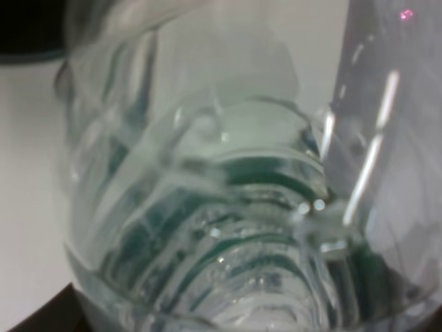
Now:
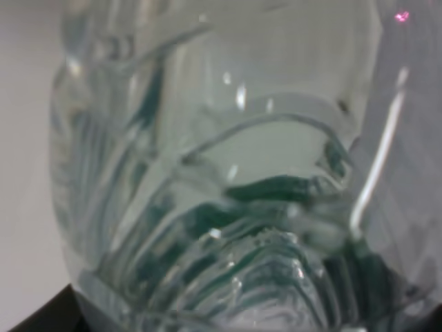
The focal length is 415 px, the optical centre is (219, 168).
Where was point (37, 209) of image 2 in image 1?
out of view
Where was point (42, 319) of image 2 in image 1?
on the gripper
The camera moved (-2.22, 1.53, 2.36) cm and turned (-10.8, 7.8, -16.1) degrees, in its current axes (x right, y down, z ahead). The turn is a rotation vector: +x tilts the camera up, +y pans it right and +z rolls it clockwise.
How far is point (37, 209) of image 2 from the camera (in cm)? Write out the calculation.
Same point in image 1: out of view, so can't triangulate
Estimated depth ≈ 21.5 cm
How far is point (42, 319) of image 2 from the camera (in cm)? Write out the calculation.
Same point in image 1: it moves with the camera, so can't triangulate
Estimated depth ≈ 8.9 cm
